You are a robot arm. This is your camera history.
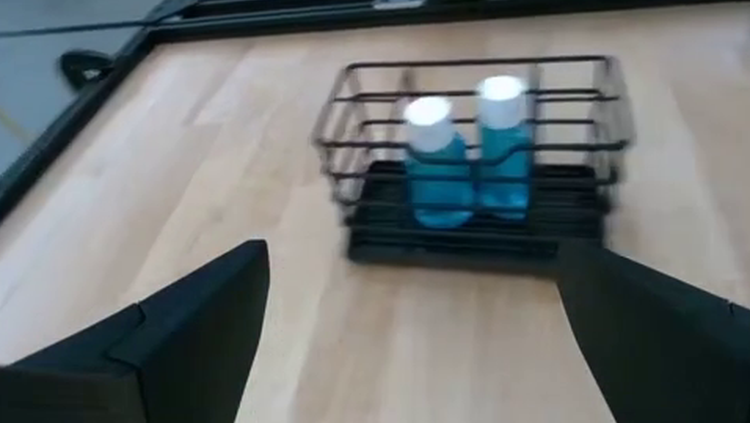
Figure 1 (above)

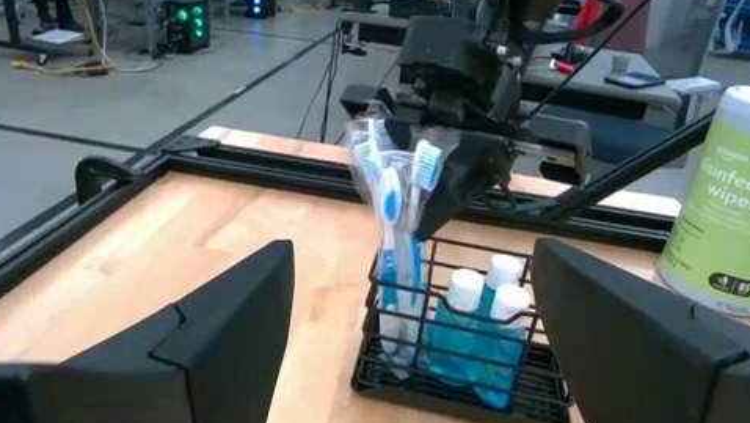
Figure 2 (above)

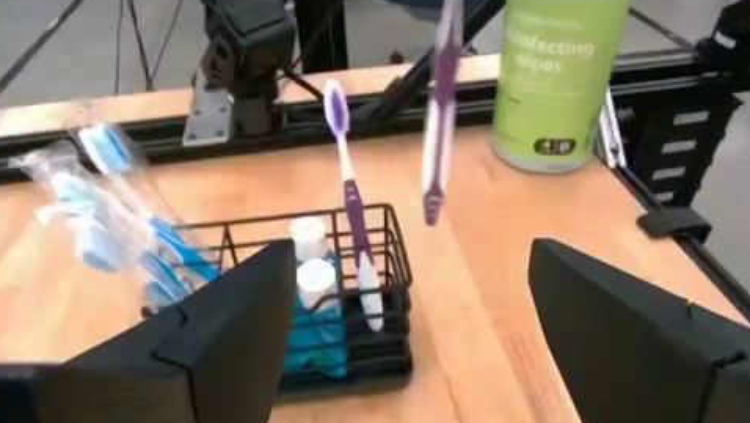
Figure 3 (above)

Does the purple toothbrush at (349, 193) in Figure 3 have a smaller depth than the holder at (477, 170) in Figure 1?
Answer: No
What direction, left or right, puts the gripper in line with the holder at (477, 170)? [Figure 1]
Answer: Right
